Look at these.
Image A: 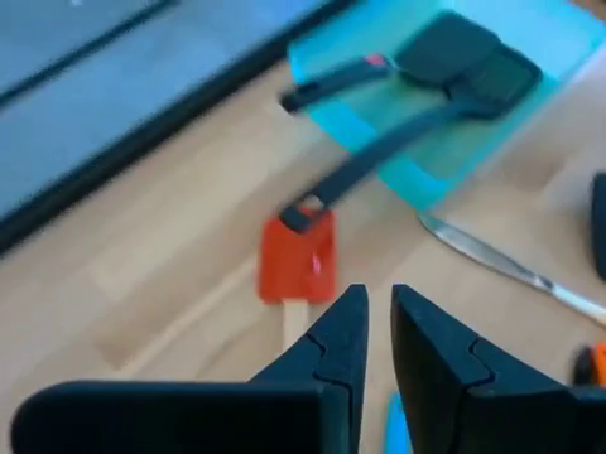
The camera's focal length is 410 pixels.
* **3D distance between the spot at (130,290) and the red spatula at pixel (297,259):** 5 in
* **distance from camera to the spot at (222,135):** 16 in
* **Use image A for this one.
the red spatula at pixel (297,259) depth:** 13 in
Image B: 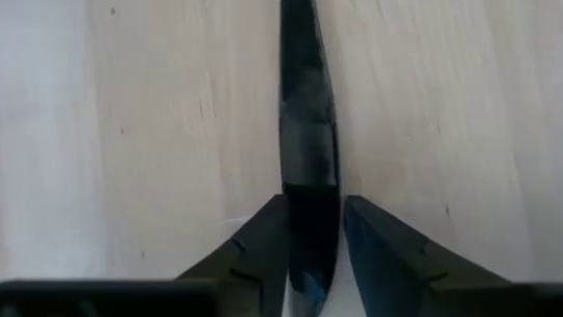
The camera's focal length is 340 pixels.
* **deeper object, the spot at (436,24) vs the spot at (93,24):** The spot at (93,24)
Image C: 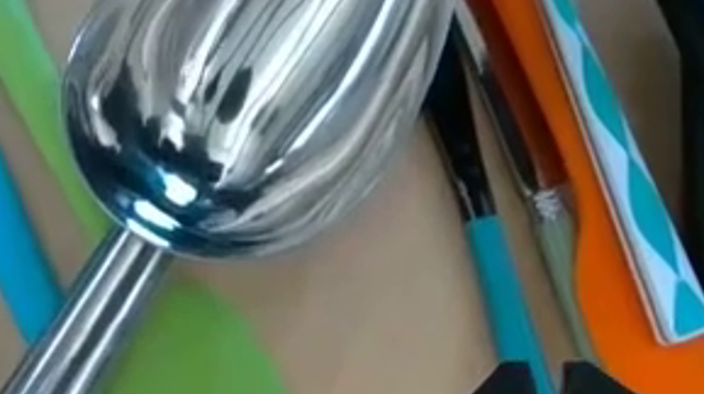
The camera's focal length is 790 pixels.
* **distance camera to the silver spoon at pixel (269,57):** 7 in
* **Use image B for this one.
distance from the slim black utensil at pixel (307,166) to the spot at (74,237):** 3 in
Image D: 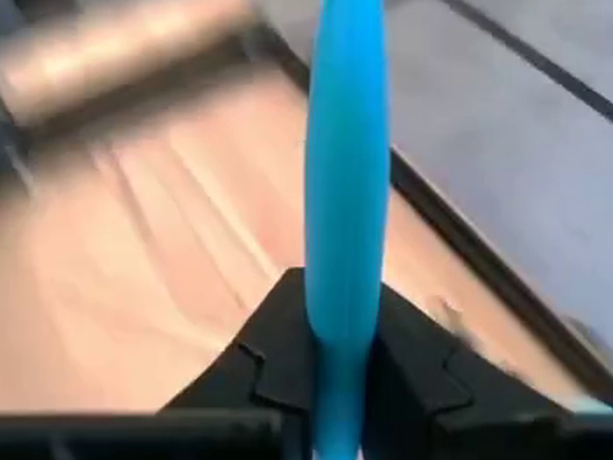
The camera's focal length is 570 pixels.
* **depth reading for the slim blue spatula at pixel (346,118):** 3 in
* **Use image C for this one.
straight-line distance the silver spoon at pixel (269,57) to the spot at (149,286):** 2 in
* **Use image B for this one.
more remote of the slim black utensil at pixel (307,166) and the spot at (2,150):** The spot at (2,150)
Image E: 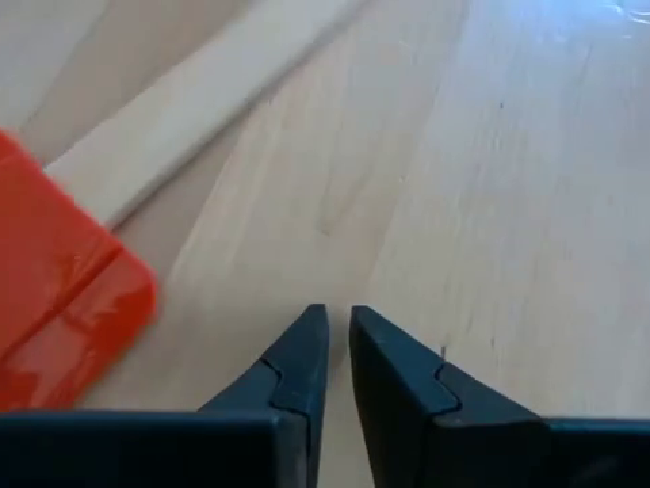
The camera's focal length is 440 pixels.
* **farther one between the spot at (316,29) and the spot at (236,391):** The spot at (316,29)
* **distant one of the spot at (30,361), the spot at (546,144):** The spot at (546,144)
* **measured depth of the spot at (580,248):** 5 in
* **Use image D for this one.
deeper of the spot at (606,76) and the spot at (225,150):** The spot at (606,76)
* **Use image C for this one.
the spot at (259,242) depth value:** 7 in
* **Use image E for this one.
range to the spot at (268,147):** 5 in
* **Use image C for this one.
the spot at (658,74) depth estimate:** 10 in
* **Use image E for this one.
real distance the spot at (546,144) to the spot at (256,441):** 5 in
